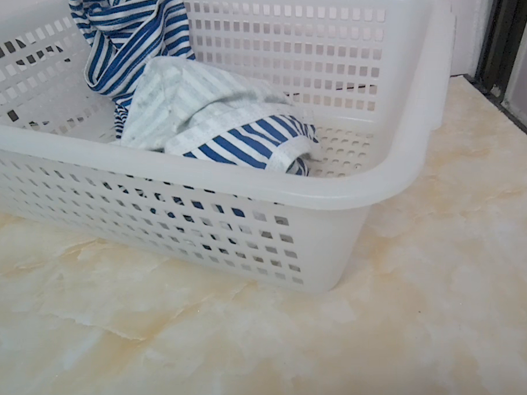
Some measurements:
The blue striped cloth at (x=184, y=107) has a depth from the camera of 0.244 metres.
